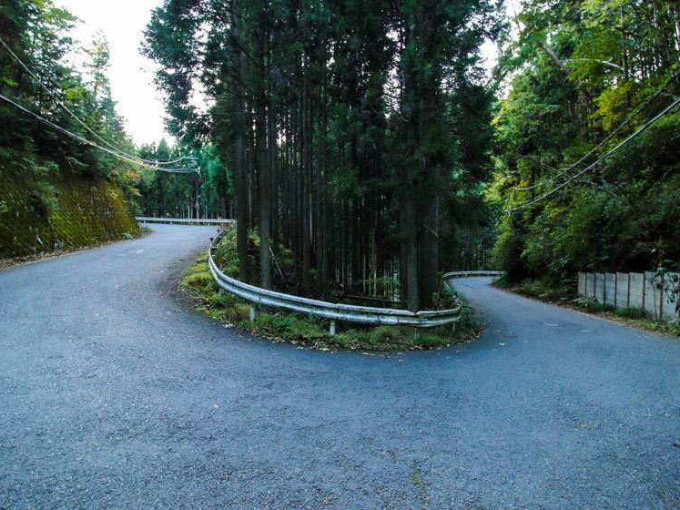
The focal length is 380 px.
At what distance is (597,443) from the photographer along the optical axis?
3.47 metres

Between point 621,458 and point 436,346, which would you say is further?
point 436,346

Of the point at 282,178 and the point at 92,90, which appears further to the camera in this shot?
the point at 92,90

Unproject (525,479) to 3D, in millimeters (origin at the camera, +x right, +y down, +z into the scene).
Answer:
(1404, 1696, 2877)

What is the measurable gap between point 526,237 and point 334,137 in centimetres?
1629

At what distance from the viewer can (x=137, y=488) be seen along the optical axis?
2638 millimetres

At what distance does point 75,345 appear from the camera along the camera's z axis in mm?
5841

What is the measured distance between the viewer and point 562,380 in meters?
5.43

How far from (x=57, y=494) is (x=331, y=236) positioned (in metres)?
12.3

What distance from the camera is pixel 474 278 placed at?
1547 inches

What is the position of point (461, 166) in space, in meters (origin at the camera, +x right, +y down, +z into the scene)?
(3.36, -2.44, 10.51)

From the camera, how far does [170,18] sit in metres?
9.12

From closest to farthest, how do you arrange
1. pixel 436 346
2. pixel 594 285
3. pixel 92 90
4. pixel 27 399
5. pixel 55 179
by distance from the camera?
pixel 27 399 < pixel 436 346 < pixel 594 285 < pixel 55 179 < pixel 92 90

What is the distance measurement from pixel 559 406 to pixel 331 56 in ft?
33.7

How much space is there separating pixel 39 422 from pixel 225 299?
601 cm

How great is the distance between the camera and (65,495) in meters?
2.54

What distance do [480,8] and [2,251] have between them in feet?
52.2

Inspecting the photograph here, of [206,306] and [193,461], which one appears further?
[206,306]

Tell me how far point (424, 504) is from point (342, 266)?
13924mm

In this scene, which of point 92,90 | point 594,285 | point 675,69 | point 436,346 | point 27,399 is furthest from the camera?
point 92,90

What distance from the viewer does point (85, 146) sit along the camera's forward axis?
2046 centimetres

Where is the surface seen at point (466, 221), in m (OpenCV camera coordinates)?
(3.43, -0.90, 10.32)

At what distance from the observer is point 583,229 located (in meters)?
15.6
